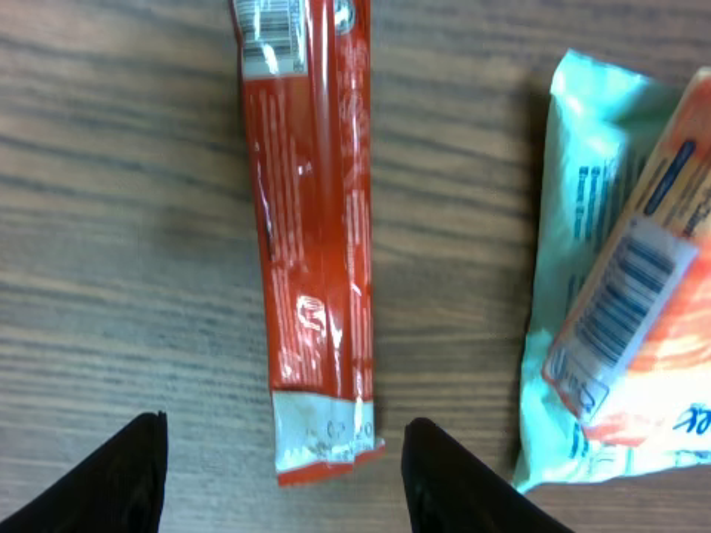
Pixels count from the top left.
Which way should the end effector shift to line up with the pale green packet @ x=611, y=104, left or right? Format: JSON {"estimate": "right"}
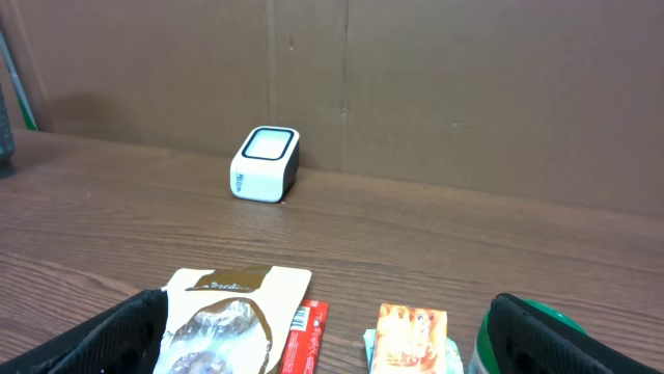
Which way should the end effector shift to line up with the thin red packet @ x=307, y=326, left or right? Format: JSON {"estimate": "left"}
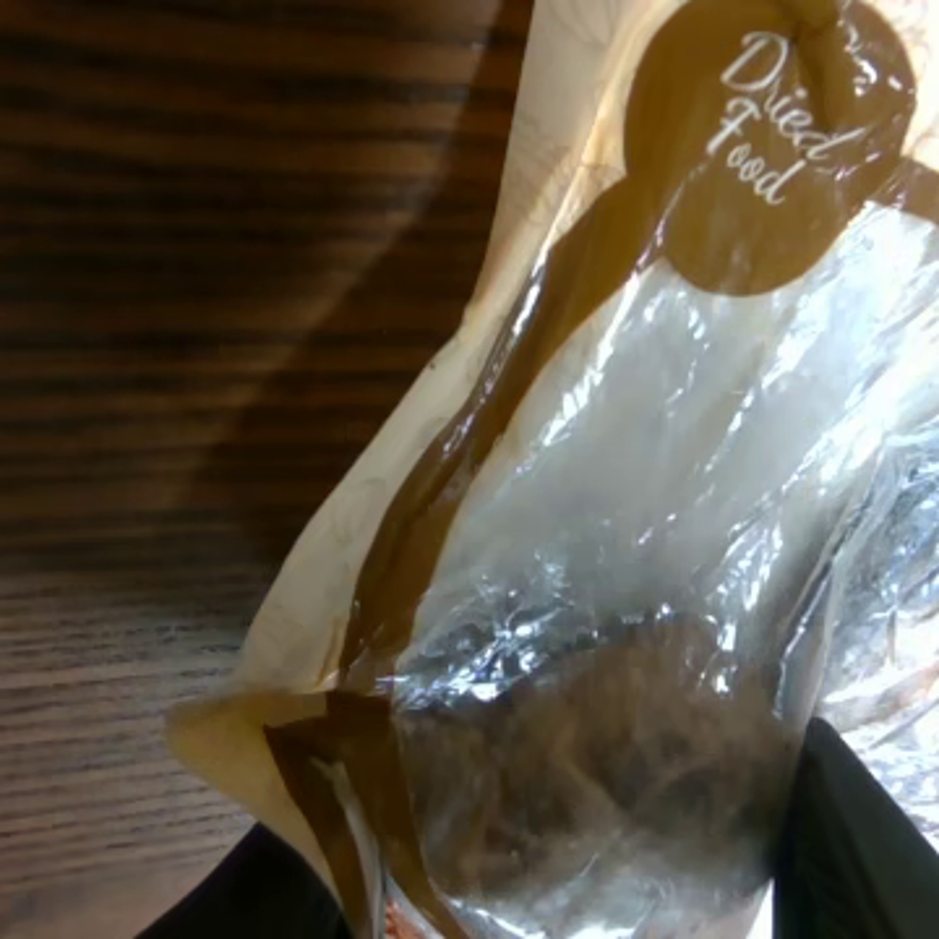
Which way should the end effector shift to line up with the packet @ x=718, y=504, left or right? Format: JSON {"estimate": "right"}
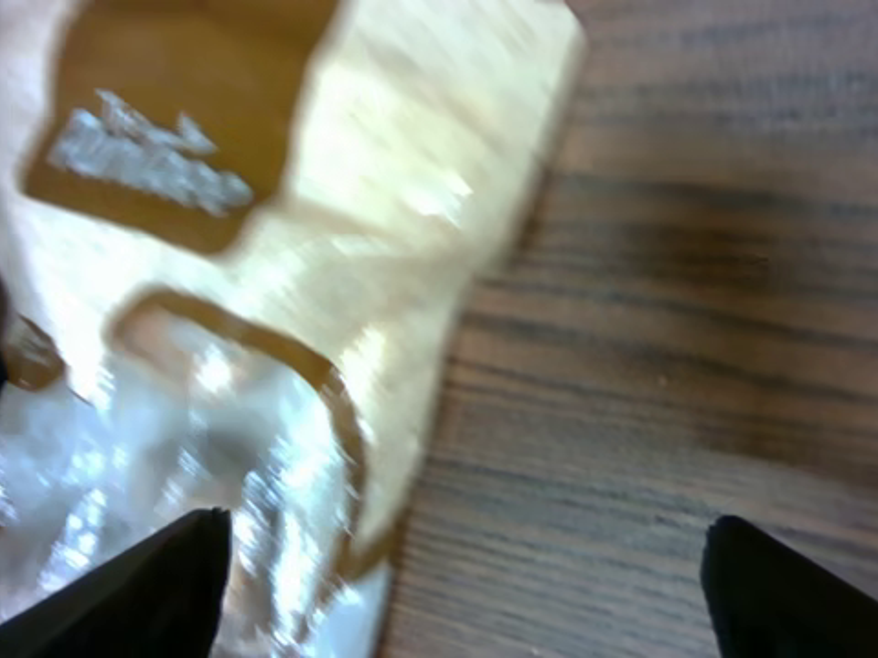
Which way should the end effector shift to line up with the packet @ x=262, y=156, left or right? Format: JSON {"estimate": "left"}
